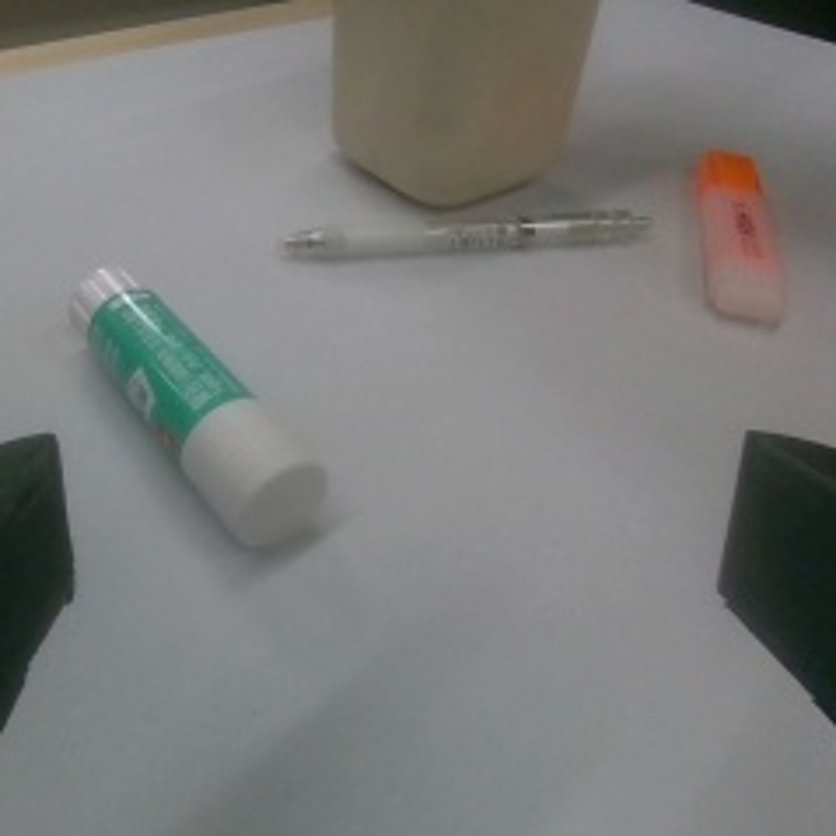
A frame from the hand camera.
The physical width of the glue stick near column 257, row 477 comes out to 0.024 m.
